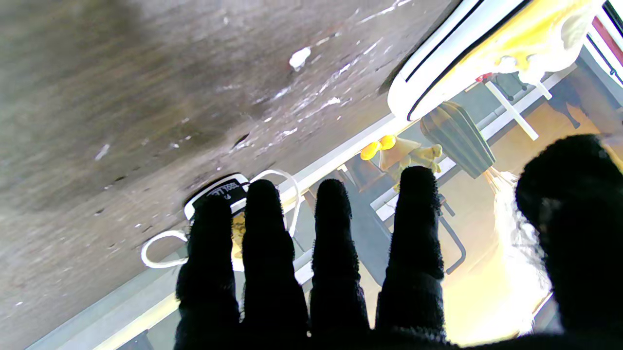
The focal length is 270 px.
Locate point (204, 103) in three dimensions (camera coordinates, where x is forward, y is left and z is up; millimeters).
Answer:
(104, 41, 30)

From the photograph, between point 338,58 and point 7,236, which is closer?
point 7,236

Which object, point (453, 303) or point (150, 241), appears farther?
point (453, 303)

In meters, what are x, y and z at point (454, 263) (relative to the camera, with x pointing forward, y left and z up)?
(0.519, -0.286, -0.165)

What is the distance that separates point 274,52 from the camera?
0.101m

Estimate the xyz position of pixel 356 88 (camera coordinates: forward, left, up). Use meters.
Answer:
(0.222, -0.040, 0.076)

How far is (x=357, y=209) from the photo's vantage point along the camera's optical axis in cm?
53.6

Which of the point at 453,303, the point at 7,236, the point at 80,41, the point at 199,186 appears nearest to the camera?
the point at 80,41

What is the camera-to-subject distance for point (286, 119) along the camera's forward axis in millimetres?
184

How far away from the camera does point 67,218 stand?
12.0cm

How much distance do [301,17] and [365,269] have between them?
1.625 ft

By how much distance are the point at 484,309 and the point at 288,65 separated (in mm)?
598

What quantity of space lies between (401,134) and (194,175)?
0.479 metres

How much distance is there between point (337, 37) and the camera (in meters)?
0.120

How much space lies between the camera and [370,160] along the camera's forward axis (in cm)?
54.9

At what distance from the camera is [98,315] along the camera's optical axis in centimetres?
41.9

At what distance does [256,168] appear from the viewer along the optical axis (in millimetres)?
273

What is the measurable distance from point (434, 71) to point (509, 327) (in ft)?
1.799

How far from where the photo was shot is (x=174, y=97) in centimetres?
8.9

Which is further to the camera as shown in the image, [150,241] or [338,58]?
[150,241]

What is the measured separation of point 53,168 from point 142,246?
0.217 metres

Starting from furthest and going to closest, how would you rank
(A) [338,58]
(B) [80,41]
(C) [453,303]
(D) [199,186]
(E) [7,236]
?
(C) [453,303] > (D) [199,186] > (A) [338,58] > (E) [7,236] > (B) [80,41]

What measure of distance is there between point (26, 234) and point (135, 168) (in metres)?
0.050
